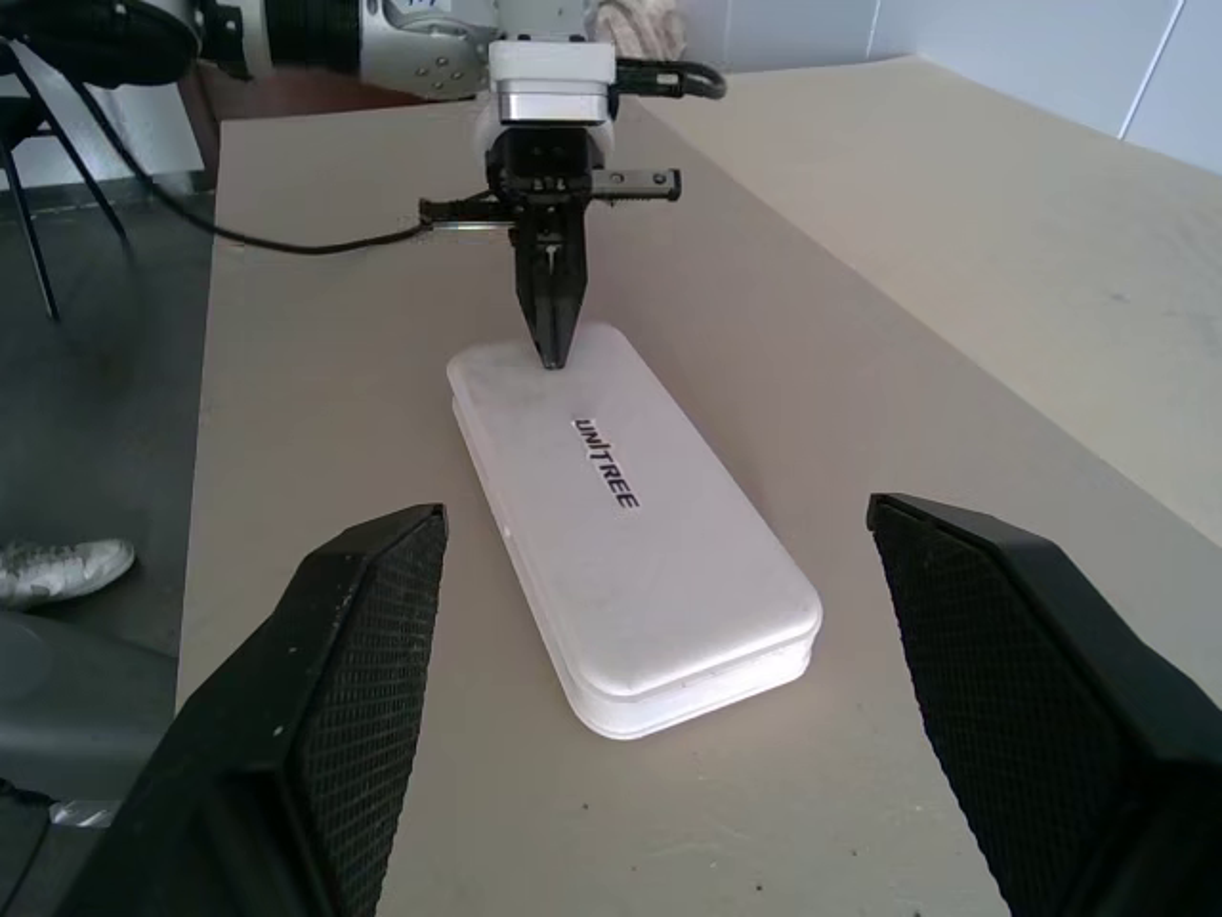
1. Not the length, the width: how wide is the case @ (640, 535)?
~3.5 in
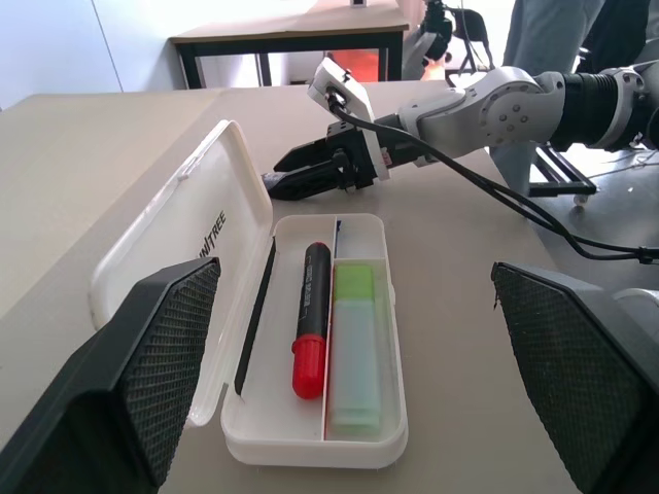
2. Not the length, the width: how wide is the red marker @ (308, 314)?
~0.7 in
